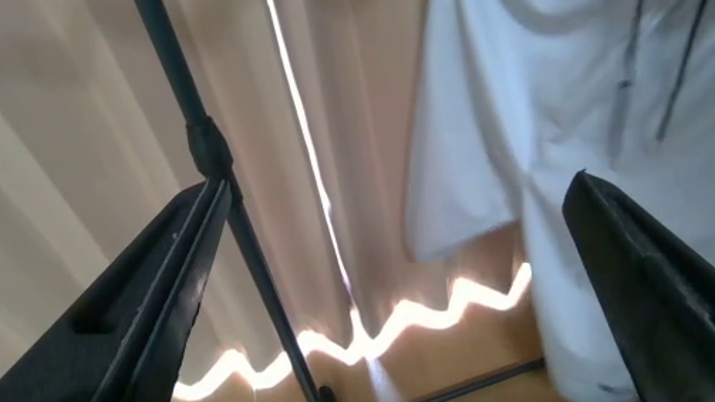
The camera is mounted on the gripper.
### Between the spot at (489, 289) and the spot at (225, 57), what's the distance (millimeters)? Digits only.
867

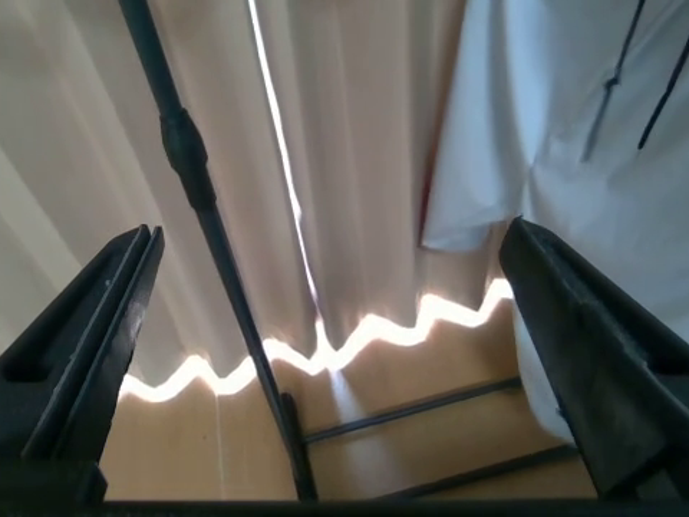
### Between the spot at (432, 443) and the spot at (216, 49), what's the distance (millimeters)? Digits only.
869

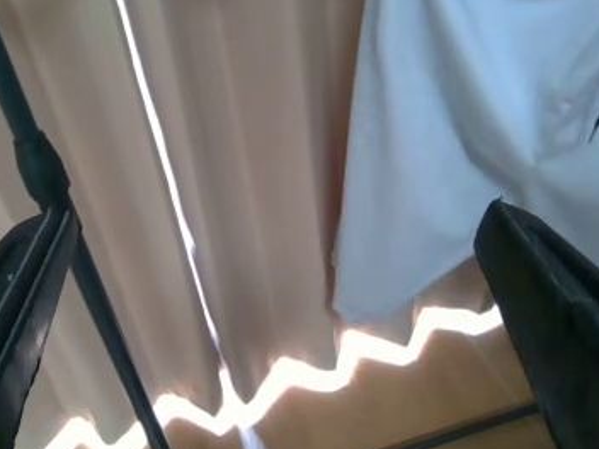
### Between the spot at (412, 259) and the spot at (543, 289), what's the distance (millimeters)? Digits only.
739

